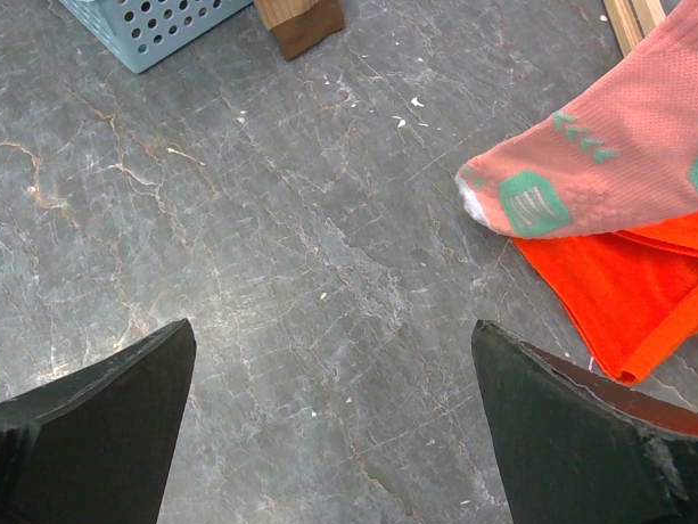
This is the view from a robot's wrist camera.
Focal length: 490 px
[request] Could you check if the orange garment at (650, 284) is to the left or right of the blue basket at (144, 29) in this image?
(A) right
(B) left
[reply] A
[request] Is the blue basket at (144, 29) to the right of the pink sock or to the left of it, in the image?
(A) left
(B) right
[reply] A
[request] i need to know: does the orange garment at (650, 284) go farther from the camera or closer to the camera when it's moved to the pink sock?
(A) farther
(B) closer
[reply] B
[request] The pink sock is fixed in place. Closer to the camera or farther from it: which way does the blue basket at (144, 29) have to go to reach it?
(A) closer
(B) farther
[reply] A
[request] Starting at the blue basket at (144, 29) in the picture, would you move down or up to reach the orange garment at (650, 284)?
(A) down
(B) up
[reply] A
